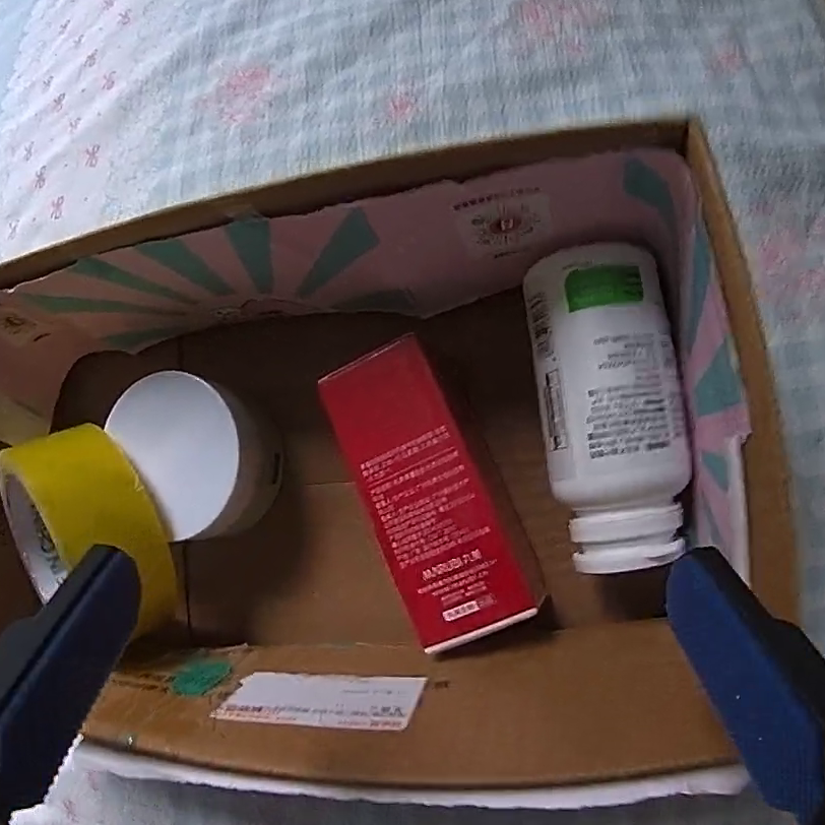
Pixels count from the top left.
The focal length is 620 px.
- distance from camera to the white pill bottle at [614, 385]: 0.186 m
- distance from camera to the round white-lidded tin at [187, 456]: 0.230 m
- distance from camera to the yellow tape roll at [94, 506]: 0.209 m
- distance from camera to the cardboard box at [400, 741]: 0.153 m
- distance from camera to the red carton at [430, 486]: 0.204 m
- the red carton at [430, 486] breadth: 0.044 m
